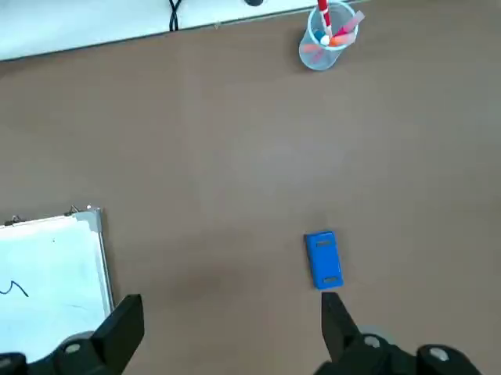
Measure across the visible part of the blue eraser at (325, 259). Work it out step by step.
Real size ≈ 5.6 cm
Edge pixels: (309, 262), (338, 257)
Size in the image = √((338 − 309)² + (262 − 257)²) = 29 px
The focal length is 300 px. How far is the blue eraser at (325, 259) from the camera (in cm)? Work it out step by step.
Depth = focal length × real size / size in the image = 300 × 5.6 / 29 = 57.9 cm
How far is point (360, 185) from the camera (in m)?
0.618
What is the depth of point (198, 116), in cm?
61.5
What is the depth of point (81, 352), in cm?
9.4
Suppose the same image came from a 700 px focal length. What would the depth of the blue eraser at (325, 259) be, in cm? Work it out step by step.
Depth = focal length × real size / size in the image = 700 × 5.6 / 29 = 135.2 cm
